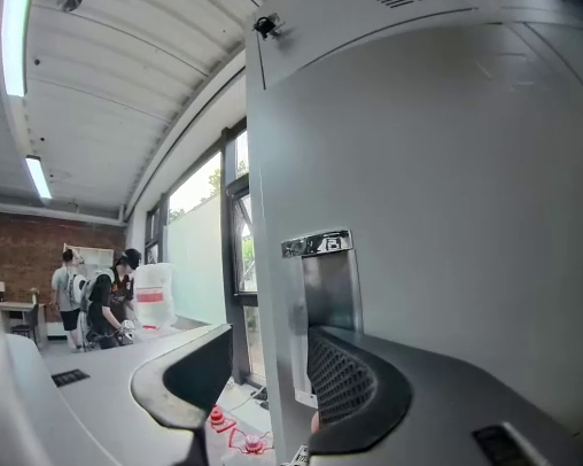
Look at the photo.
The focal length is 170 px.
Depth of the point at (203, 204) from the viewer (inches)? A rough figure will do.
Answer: I'd say 64 inches.
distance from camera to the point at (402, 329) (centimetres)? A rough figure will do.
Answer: It's roughly 8 centimetres from the lens.
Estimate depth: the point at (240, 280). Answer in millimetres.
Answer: The depth is 1182 millimetres.
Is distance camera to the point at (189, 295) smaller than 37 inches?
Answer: No
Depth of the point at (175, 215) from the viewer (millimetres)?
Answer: Somewhere near 2055 millimetres.
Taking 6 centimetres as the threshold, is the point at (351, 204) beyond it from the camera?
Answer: Yes
